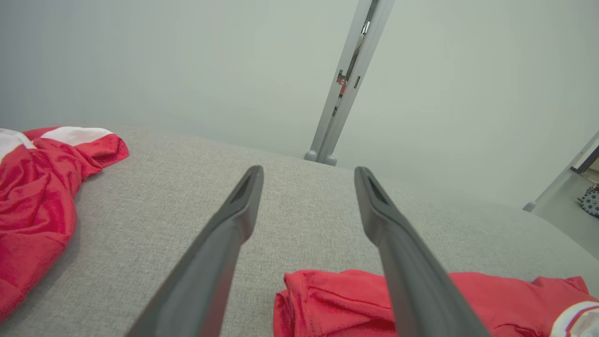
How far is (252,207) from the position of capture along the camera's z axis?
8.5 cm

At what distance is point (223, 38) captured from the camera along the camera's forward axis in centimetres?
56.7

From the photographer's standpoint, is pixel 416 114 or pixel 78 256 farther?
pixel 416 114

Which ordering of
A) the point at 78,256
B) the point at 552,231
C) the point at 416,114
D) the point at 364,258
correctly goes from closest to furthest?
1. the point at 78,256
2. the point at 364,258
3. the point at 552,231
4. the point at 416,114

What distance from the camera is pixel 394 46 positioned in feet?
1.951

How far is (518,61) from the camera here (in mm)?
629

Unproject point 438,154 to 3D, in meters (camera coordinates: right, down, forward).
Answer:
(0.480, -0.023, 0.780)

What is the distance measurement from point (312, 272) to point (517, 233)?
0.460 metres

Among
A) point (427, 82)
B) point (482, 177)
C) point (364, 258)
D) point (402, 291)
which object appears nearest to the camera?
point (402, 291)

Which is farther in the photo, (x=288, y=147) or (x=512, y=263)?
(x=288, y=147)

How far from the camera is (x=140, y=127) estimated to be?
381 mm

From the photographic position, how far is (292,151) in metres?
0.743

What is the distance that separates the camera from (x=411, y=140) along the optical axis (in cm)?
74.4

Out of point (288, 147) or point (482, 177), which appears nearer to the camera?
point (288, 147)

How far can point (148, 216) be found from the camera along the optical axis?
22.6 cm

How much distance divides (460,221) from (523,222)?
0.221m

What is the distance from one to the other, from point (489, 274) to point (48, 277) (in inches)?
17.87

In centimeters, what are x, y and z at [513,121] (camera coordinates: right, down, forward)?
(71.0, -13.0, 73.0)

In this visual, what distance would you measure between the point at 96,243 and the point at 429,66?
766 mm

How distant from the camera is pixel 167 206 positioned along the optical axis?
0.795 feet

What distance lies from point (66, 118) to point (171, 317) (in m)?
0.897

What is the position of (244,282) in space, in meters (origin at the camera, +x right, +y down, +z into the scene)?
(-0.046, 0.105, 0.196)

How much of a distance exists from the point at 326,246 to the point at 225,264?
0.202 meters
